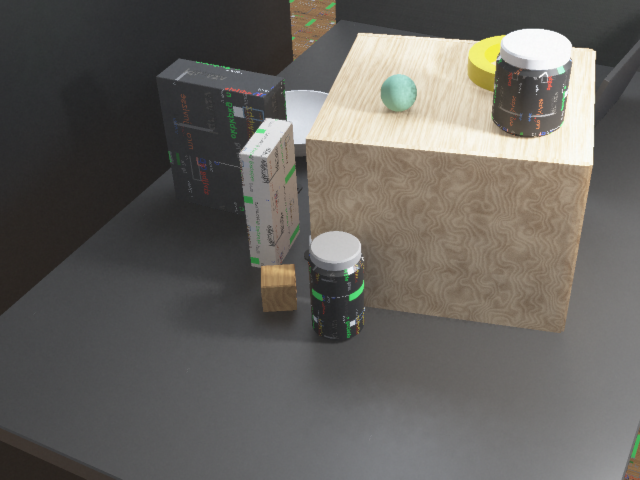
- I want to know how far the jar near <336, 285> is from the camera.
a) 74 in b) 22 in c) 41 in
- c)
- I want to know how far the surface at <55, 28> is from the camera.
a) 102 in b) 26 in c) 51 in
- c)
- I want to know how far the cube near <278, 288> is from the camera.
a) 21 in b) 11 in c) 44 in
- c)
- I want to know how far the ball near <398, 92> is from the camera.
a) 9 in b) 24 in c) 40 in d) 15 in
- c)
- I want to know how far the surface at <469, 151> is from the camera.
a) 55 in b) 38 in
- b)
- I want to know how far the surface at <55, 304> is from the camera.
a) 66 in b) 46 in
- b)
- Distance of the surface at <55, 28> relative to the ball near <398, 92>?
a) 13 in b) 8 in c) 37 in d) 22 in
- d)
